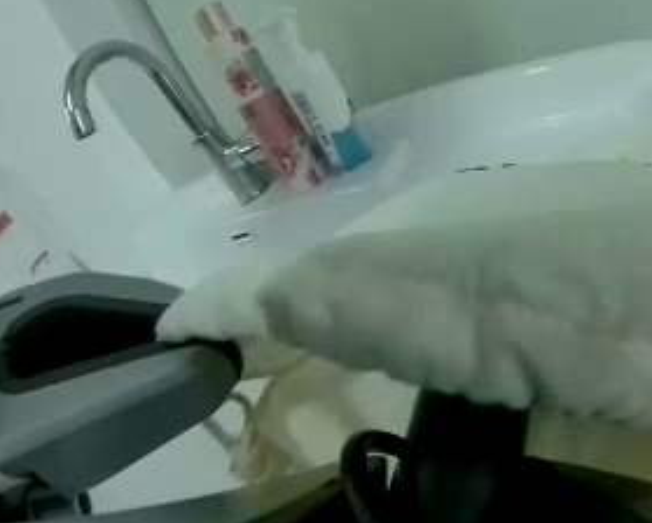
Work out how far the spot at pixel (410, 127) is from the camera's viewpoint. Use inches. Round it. That's 15 in.
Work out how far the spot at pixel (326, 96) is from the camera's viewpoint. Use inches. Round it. That's 14 in.
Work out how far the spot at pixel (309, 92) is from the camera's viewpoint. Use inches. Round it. That's 14 in.
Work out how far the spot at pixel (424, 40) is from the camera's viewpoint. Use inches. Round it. That's 18 in.
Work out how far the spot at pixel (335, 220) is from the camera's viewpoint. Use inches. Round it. That's 16 in.
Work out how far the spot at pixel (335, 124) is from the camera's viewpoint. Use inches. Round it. That's 14 in.
